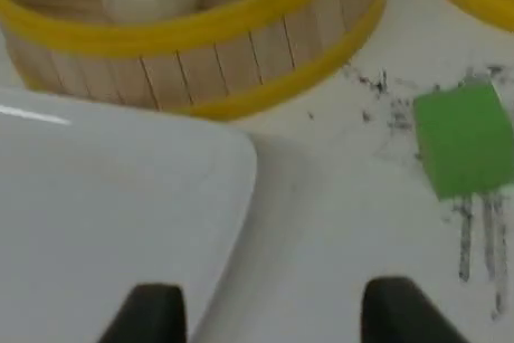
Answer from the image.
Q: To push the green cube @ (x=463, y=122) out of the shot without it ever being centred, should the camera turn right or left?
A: left
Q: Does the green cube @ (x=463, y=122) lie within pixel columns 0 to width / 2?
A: no
